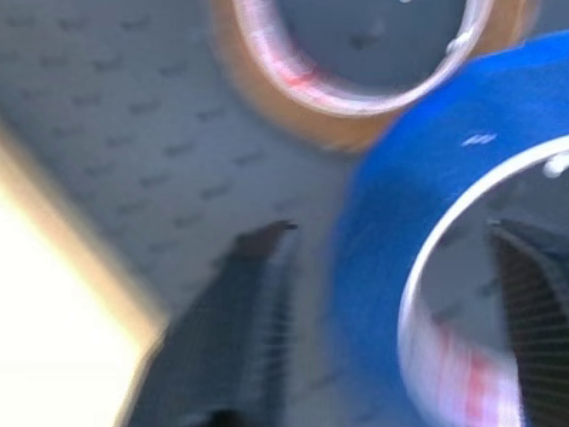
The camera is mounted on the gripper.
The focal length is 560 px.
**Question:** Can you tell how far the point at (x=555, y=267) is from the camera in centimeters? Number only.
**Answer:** 7.3

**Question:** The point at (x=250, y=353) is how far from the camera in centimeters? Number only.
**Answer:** 6.4

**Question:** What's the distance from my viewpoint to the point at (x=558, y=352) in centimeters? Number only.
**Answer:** 6.9

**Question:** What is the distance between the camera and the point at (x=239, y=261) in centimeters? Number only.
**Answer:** 8.1

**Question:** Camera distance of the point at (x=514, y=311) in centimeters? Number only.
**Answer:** 8.7

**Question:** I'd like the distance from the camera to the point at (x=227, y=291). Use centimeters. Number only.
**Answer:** 7.4

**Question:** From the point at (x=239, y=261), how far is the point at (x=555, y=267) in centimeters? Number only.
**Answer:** 4.3

